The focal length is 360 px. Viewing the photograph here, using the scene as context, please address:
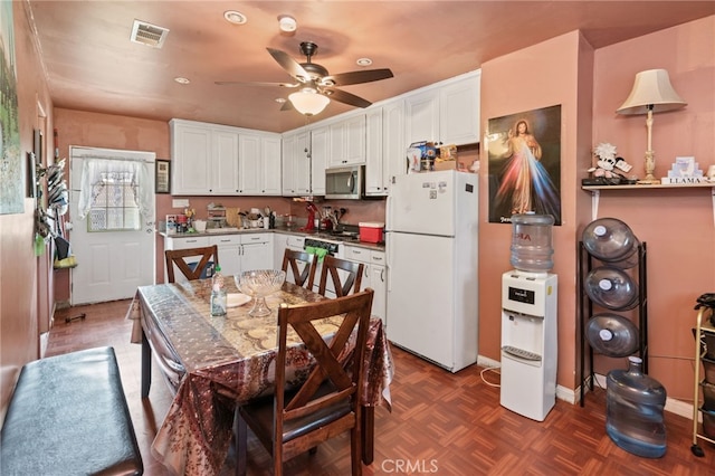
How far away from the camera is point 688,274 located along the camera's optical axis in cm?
237

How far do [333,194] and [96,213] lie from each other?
10.5ft

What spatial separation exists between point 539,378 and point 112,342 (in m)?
3.79

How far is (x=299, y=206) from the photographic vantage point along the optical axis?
6.21 metres

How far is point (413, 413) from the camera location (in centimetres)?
241

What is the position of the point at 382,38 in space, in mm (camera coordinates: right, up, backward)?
(175, 1391, -2514)

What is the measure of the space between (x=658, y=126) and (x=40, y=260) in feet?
15.6

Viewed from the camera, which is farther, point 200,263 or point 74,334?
point 74,334

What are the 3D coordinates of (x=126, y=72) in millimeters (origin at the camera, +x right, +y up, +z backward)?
(-2055, 1478, -3209)

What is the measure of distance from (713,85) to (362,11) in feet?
7.23

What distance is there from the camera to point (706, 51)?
88.0 inches

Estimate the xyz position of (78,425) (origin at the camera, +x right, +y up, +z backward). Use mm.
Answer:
(-1101, -739, -1424)

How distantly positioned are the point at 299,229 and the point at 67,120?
3.25m

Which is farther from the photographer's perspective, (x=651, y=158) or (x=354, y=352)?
(x=651, y=158)

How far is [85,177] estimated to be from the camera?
4684 millimetres

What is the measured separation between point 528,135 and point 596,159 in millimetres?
509

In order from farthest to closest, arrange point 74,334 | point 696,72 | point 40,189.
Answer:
point 74,334 > point 40,189 > point 696,72

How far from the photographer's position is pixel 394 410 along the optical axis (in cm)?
245

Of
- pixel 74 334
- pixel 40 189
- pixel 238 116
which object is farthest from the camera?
pixel 238 116

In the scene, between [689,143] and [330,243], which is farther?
[330,243]

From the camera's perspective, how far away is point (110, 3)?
2.14 meters

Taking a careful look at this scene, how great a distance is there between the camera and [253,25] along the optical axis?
2.34 metres

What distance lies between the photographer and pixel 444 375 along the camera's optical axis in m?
2.95
